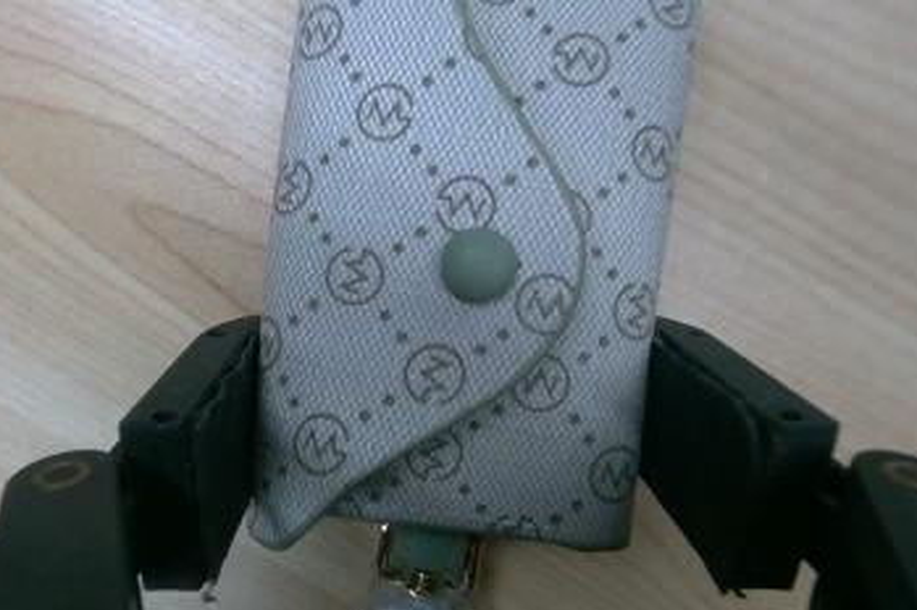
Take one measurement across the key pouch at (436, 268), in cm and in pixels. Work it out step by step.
Actual size ≈ 5.4 cm
Opposite edges: (271, 252), (658, 290)
Size in the image = sqrt((658 - 271)^2 + (290 - 252)^2) = 389 px
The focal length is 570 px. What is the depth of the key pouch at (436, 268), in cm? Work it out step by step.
Distance = focal length * actual size / size in the image = 570 * 5.4 / 389 = 7.9 cm
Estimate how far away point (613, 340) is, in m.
0.078
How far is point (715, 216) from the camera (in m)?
0.108
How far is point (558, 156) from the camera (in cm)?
7.6
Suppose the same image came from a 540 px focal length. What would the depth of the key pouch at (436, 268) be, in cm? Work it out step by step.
Distance = focal length * actual size / size in the image = 540 * 5.4 / 389 = 7.5 cm
